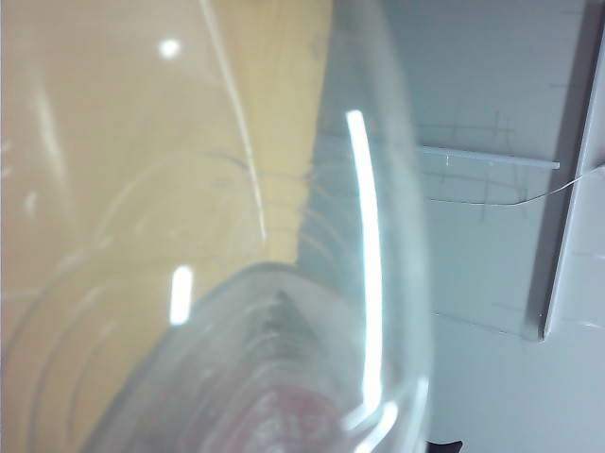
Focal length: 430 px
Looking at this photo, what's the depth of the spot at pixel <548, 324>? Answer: 159.7 centimeters
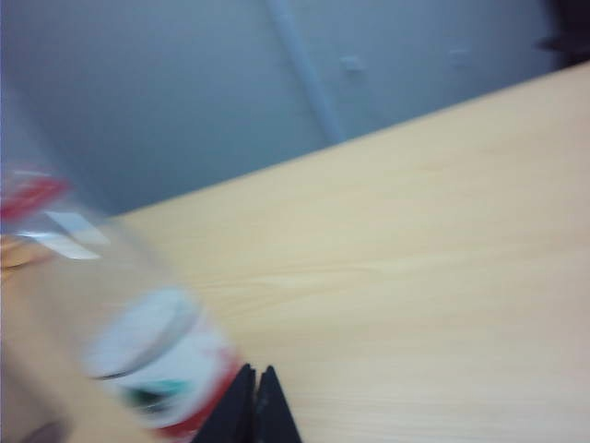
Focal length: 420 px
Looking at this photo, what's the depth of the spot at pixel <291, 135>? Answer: 202.9 centimeters
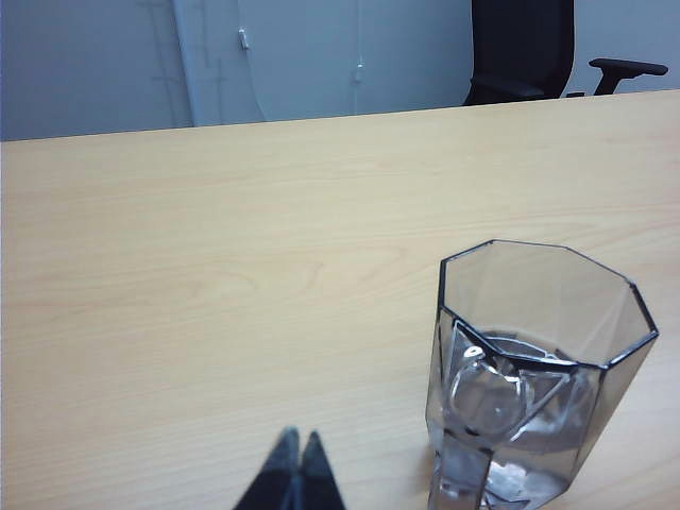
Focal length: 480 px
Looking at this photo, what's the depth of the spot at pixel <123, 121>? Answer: 170.8 centimeters
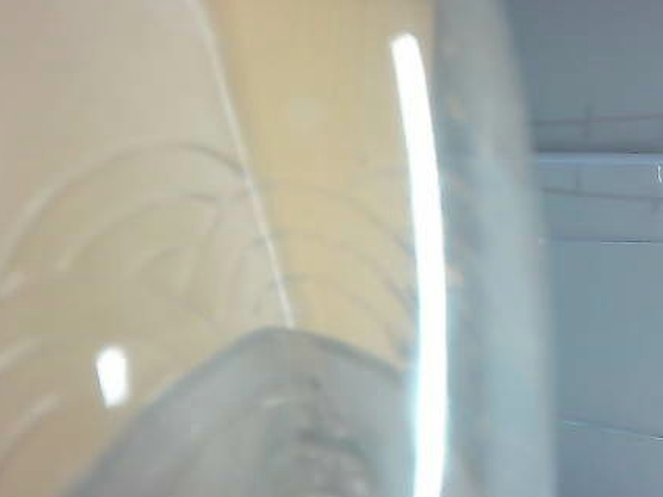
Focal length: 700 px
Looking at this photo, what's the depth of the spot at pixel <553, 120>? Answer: 165.6 centimeters
